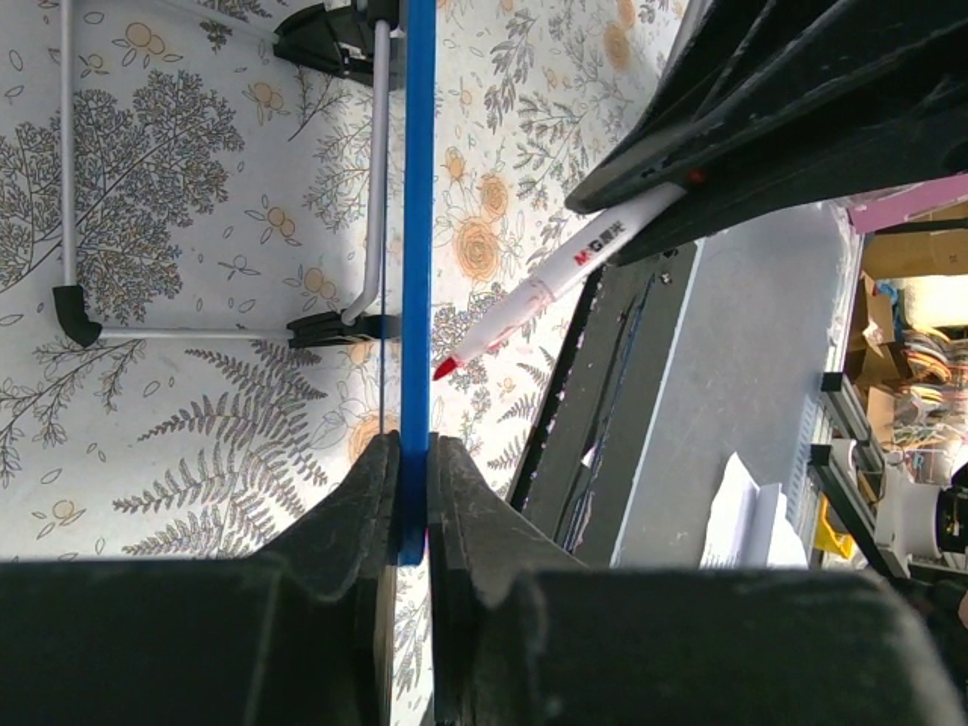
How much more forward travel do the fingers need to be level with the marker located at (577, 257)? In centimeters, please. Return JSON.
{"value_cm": 4.4}
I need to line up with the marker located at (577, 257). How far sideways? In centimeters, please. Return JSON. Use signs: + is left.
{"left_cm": -3.8}
